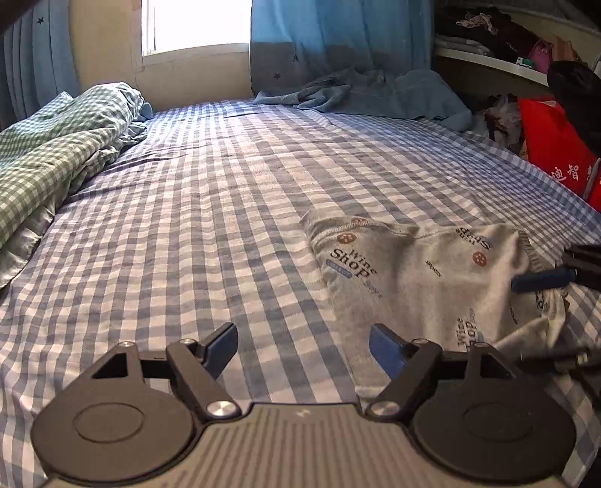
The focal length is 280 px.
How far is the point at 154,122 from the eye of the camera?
81.4 centimetres

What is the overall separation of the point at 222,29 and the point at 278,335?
1.319m

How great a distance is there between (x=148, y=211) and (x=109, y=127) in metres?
0.373

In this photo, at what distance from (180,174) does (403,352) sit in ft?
1.594

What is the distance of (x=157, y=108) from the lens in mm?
976

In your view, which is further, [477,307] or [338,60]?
[338,60]

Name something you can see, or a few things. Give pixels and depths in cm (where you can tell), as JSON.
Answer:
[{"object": "pants", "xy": [425, 277], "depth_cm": 23.7}, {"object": "blue checked bed sheet", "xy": [210, 210], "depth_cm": 36.3}, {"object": "green checked duvet", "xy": [56, 150]}, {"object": "red bag", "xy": [556, 158]}]

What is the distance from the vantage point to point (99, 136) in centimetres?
45.3

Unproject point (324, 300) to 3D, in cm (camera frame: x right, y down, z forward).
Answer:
(1.8, 3.6, 24.8)

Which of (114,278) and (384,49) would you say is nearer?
(114,278)

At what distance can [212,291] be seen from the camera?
25.3 centimetres

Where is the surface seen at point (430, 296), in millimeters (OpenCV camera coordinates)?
(108, 32, 222)

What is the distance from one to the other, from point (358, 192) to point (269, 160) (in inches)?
7.47

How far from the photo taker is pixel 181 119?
81.9 cm

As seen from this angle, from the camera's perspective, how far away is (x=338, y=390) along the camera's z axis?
0.597 feet

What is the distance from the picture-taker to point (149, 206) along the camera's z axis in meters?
0.373

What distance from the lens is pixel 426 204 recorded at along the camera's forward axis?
40.4 centimetres

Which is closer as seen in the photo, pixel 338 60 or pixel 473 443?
pixel 473 443
